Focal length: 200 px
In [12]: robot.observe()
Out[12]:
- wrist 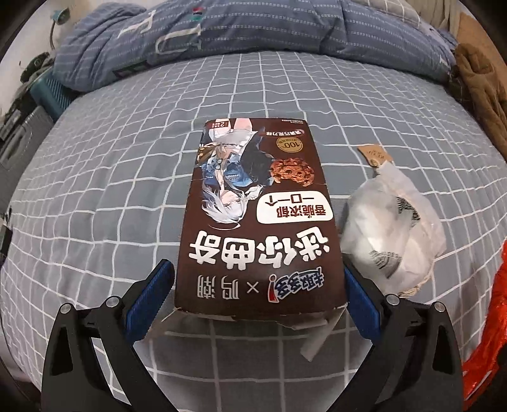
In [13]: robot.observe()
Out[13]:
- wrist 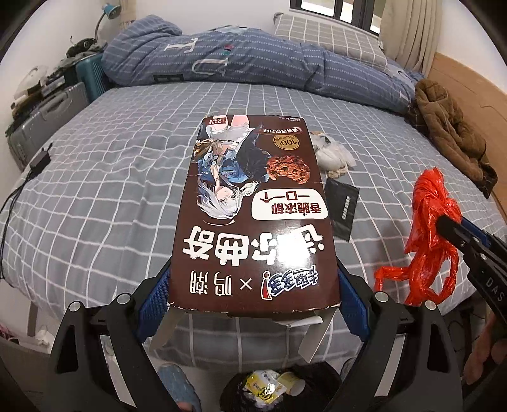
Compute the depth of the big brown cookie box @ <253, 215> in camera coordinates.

4.2 inches

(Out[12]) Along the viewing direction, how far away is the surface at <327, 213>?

4.2 inches

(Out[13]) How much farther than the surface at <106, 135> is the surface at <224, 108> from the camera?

4.5 inches

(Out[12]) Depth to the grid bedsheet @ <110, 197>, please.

7.2 inches

